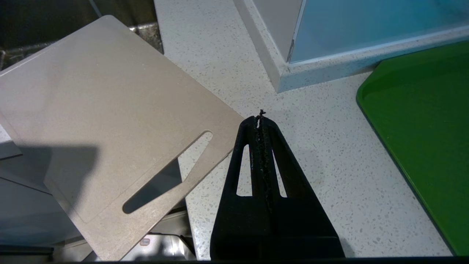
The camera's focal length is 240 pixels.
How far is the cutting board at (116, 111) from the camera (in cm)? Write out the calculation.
Physical size ≈ 24.8 cm
Edges: (44, 181), (169, 60)
Size in the image = √((169 − 44)² + (181 − 60)²) = 174 px
Distance = focal length × physical size ÷ size in the image = 240 × 24.8 ÷ 174 = 34.2 cm
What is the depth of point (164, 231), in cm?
96.4
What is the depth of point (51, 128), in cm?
33.9
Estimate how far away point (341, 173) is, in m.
0.311
